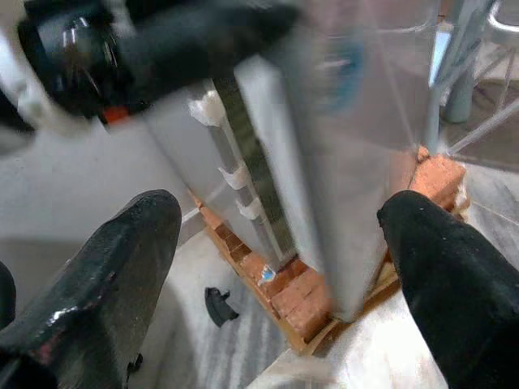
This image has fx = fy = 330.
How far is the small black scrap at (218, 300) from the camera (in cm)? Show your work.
Real size ~ 10.1 cm
Edge pixels: (213, 287), (226, 321)
Size in the image = sqrt((226 - 213)**2 + (321 - 287)**2) = 36 px
Depth = focal length * real size / size in the image = 330 * 10.1 / 36 = 92.6 cm
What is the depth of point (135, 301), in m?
0.07
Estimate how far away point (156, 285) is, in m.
0.08
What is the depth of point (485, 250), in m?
0.07
